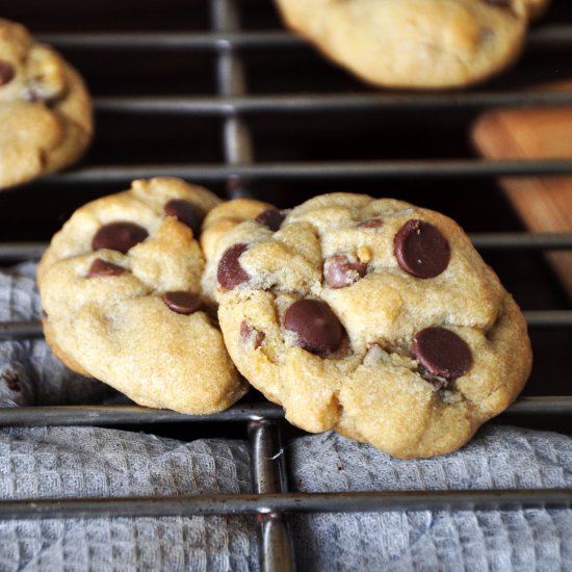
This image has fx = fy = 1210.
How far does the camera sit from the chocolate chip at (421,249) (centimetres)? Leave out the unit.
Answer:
23.8
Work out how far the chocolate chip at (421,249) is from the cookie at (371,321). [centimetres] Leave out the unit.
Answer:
2.0
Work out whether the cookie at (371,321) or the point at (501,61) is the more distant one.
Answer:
point at (501,61)
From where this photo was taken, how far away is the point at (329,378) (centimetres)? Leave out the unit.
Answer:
22.3
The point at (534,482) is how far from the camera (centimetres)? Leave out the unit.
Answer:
22.7
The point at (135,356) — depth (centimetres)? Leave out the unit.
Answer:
23.2
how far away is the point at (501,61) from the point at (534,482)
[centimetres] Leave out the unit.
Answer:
12.6
